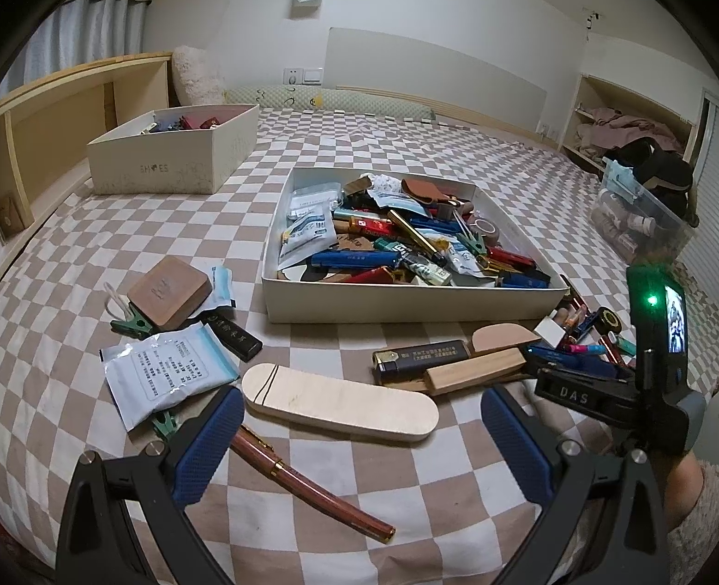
Q1. In the actual world, the spot at (402,505) is how far from the brown pen at pixel (313,486)?
1) 3.7 centimetres 2) 1.6 centimetres 3) 2.4 centimetres 4) 5.5 centimetres
A1. 4

Q2. Compare the depth of the shallow white box at pixel (408,308) and the brown pen at pixel (313,486). Which is farther?
1) the shallow white box 2) the brown pen
A2. 1

Q3. I'd like the distance from the camera to the taller white shoe box at pixel (170,152).
1) 21.0 centimetres 2) 12.8 centimetres 3) 56.3 centimetres 4) 34.4 centimetres
A3. 4

Q4. whether the pale wooden oval case at pixel (339,408) is farther from the viewer than the brown square block at pixel (170,289)
1) Yes 2) No
A4. 2

Q5. What is the distance between the camera and the spot at (513,388)?
1) 10.8 centimetres 2) 5.6 centimetres 3) 20.9 centimetres
A5. 3

